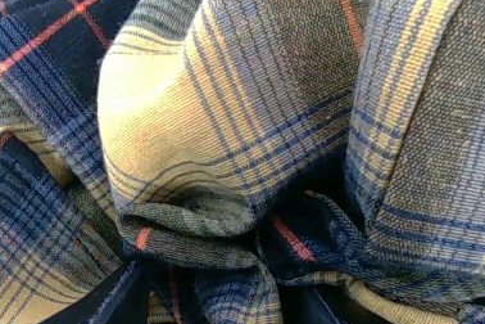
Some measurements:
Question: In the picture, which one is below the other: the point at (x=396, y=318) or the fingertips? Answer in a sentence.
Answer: In the picture, the point at (x=396, y=318) is below the fingertips.

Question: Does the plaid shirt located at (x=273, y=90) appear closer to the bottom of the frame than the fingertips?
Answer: No.

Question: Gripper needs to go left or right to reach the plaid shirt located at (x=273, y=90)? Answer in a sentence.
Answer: Aligning the TCP with the plaid shirt located at (x=273, y=90) requires a shift to the right.

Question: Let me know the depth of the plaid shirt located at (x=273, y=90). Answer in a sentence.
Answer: By my estimate, the plaid shirt located at (x=273, y=90) is 9.7 centimetres from the camera.

